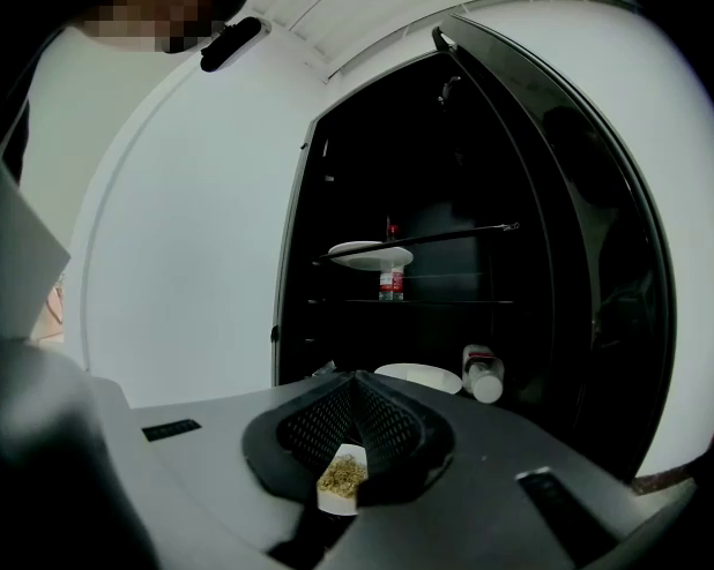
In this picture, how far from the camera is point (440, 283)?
Its depth is about 41.2 cm.
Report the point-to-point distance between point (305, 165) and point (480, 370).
Straight line: 45.8 cm.
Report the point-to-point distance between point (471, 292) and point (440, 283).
Straight line: 7.8 cm.
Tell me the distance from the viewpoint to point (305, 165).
The depth is 30.3 cm.
